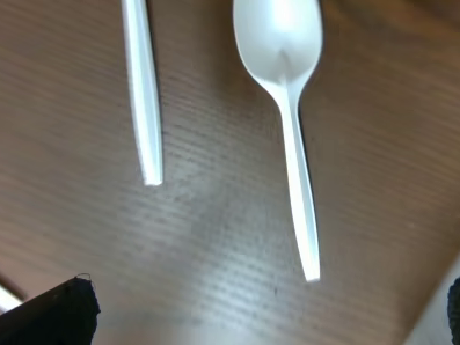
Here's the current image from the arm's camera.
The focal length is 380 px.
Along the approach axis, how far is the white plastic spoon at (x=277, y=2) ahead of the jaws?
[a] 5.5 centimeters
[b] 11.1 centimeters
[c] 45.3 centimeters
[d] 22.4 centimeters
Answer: b
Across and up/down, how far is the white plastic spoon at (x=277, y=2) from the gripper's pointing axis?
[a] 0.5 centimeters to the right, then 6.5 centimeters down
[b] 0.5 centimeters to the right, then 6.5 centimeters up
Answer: b
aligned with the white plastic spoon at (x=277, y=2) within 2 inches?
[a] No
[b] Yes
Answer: a
